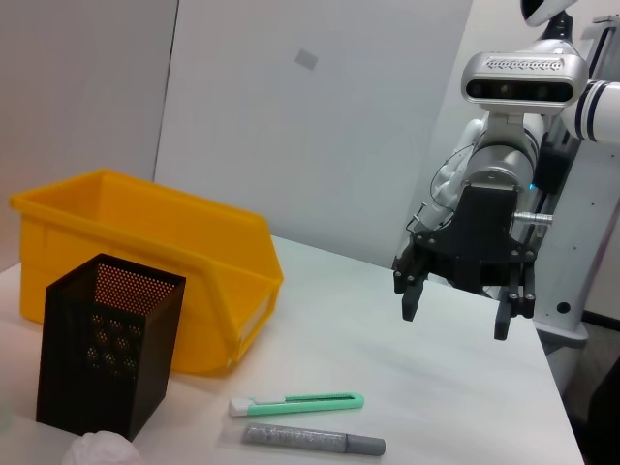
How far apart, point to point, are point (x=86, y=376) and point (x=275, y=181) in inches?
21.5 inches

From where the camera stands, is point (x=275, y=181) or point (x=86, y=376) closer?
Point (x=86, y=376)

How far does the camera sit from point (x=280, y=383) in inches?
21.2 inches

Point (x=20, y=350) — depth in inches?
19.7 inches

Depth to point (x=89, y=94), please. I need it in inches.
26.9 inches

Find the depth of point (x=579, y=246). I need it in inches.
74.9 inches

